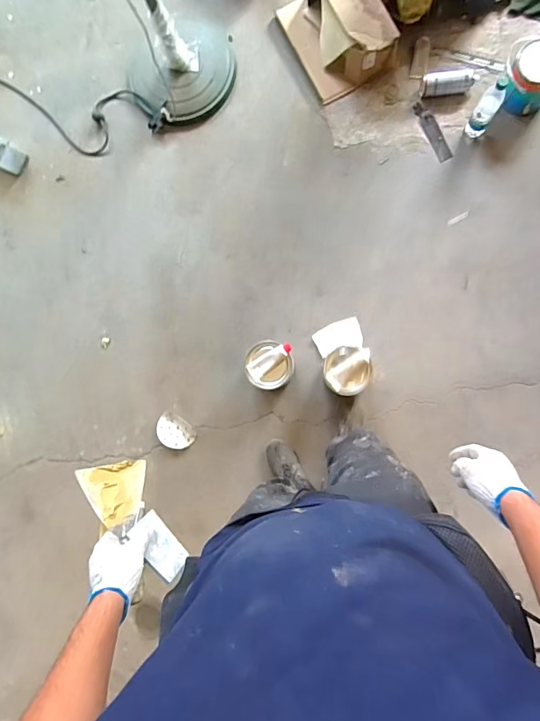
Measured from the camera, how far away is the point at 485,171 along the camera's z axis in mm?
1428

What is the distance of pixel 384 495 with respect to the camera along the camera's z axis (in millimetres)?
626

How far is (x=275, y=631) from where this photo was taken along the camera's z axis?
233mm

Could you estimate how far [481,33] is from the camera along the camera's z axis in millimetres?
1570

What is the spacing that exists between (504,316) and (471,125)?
700 mm

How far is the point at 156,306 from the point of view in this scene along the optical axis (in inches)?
60.01

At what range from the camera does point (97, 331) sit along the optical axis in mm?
1550

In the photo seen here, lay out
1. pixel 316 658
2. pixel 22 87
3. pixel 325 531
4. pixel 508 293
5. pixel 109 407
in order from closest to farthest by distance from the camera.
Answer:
pixel 316 658
pixel 325 531
pixel 508 293
pixel 109 407
pixel 22 87

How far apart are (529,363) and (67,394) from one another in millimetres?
1636

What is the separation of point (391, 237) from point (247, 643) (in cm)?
143.2

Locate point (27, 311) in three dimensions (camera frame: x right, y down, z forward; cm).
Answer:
(-95.9, -19.4, 159.0)

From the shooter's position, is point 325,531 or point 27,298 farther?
point 27,298

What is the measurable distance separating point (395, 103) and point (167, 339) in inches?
48.83

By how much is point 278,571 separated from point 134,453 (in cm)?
127.4

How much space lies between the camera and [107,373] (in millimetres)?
1509

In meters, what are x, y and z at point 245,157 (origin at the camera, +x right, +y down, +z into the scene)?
(-0.095, -0.791, 1.568)

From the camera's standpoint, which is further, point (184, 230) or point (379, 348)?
point (184, 230)

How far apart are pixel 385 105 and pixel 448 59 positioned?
344mm

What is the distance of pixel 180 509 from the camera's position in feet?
4.682

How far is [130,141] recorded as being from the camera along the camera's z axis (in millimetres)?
1646

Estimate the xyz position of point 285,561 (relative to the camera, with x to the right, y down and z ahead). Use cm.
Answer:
(1.2, 16.1, 32.2)

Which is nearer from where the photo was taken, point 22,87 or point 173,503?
point 173,503

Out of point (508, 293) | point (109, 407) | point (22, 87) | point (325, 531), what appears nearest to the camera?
point (325, 531)
